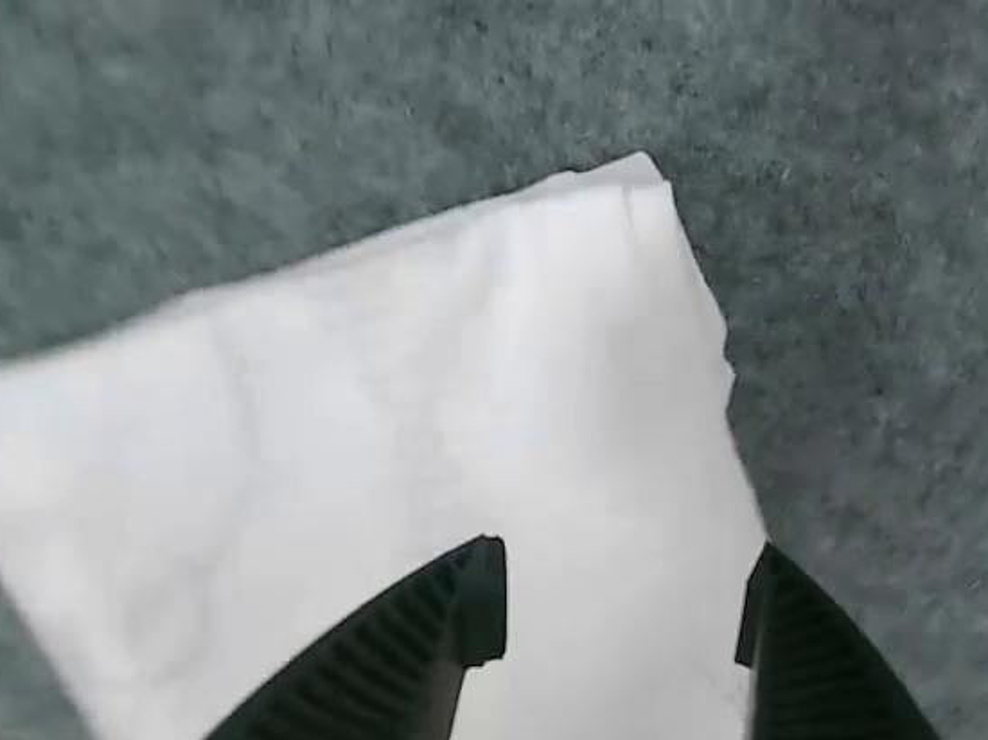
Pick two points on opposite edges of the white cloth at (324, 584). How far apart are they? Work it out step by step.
Physical size ≈ 17.4 cm
Opposite edges: (57, 671), (734, 452)
Size in pixels = √((734 − 57)² + (671 − 452)²) = 712 px
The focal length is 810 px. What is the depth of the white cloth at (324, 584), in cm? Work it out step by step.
Depth = focal length × physical size ÷ size in pixels = 810 × 17.4 ÷ 712 = 19.8 cm
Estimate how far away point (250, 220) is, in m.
0.186
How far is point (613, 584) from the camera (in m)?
0.212
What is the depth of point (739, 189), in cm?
20.5
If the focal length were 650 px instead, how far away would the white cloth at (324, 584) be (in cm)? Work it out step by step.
Depth = focal length × physical size ÷ size in pixels = 650 × 17.4 ÷ 712 = 15.9 cm
